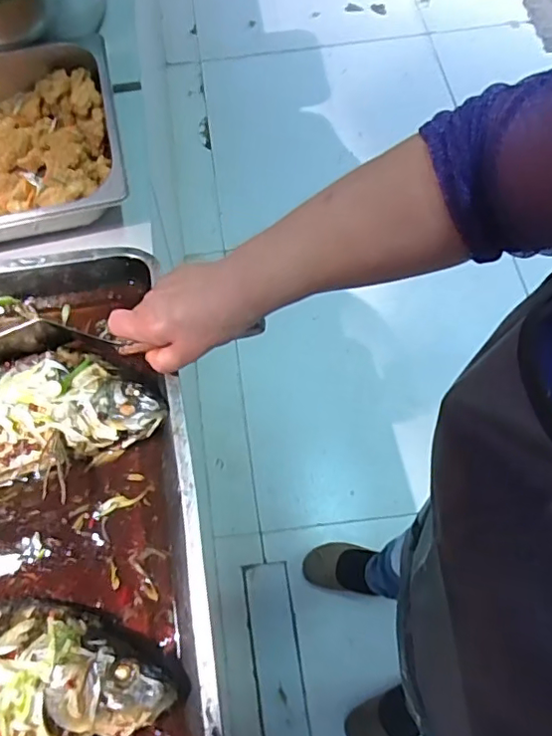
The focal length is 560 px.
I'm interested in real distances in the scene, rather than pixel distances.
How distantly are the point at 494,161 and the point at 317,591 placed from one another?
1.09m

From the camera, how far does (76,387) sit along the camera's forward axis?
48.5 centimetres

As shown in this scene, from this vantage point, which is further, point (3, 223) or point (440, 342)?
point (440, 342)

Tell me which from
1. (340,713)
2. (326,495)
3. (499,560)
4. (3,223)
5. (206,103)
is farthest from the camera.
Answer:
(206,103)

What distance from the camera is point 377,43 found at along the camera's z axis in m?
1.94

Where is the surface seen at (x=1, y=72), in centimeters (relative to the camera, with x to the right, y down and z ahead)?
(-33.6, -36.1, 66.0)

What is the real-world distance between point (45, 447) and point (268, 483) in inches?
35.17

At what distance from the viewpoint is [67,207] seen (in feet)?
1.85

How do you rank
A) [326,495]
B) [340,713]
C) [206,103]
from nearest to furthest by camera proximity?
[340,713] < [326,495] < [206,103]

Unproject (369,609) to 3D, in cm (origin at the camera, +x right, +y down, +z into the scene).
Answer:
(19.6, 51.7, 122.8)

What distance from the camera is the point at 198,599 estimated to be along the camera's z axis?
44.4cm

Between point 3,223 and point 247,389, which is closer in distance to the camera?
point 3,223

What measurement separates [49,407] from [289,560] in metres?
0.91

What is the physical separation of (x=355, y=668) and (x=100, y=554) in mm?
909

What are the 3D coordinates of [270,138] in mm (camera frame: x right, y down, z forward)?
(-25, -758, 1863)

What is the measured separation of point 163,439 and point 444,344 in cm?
105.3

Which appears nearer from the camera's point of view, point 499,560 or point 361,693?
point 499,560

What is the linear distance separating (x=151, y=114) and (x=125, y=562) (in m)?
1.46

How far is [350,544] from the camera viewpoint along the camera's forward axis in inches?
49.74

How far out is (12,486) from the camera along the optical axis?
498 mm

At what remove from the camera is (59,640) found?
1.336 ft

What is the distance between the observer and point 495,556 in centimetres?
22.5

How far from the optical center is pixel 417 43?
193.7cm
